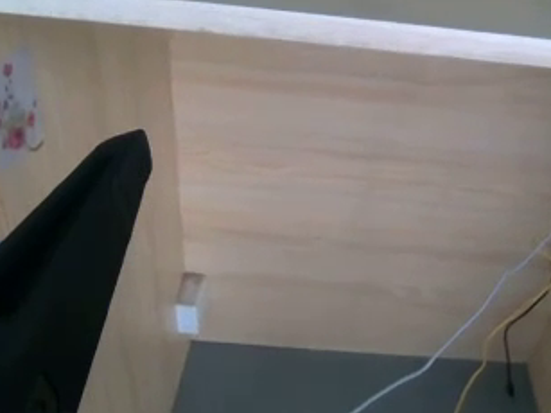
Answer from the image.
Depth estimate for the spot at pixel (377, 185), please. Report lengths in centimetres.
99.1 centimetres

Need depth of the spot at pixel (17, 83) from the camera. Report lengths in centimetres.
50.4 centimetres

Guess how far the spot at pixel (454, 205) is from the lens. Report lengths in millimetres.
1003 millimetres

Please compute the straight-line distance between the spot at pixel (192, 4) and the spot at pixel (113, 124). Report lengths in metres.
0.361 metres

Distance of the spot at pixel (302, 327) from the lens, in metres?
1.232 metres

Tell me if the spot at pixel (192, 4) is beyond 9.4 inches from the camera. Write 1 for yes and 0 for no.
1

